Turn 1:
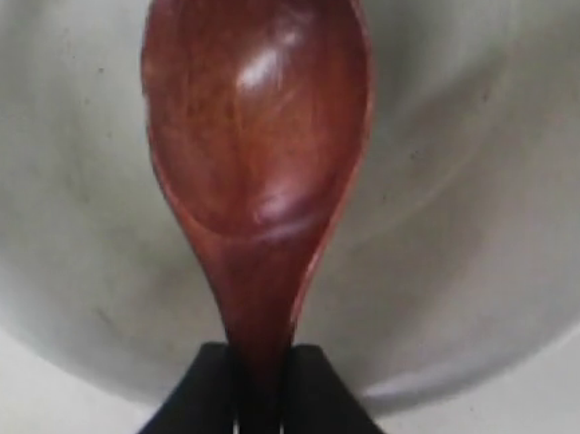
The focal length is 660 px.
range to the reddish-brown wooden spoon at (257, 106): 10.7 centimeters
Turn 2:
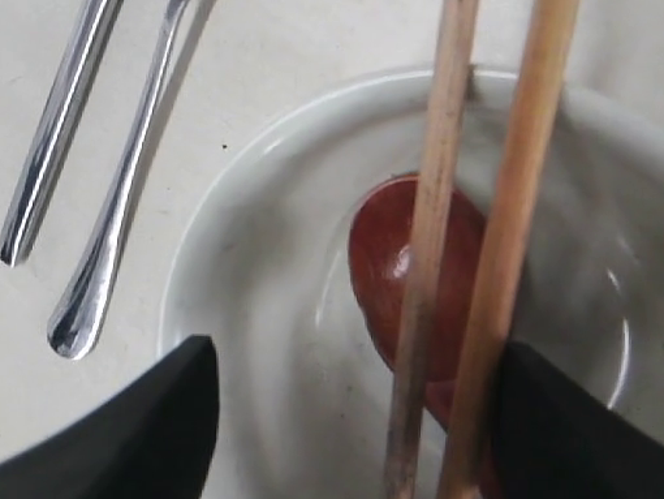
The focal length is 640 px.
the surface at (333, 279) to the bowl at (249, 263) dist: 3.1 centimeters
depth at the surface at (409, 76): 11.7 centimeters
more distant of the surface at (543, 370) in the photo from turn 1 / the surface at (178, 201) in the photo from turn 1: The surface at (543, 370) in the photo from turn 1
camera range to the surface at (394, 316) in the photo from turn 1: 13.2 centimeters
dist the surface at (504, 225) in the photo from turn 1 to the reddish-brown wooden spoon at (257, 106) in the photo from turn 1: 5.3 centimeters
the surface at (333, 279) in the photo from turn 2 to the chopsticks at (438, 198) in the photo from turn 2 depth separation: 6.4 centimeters
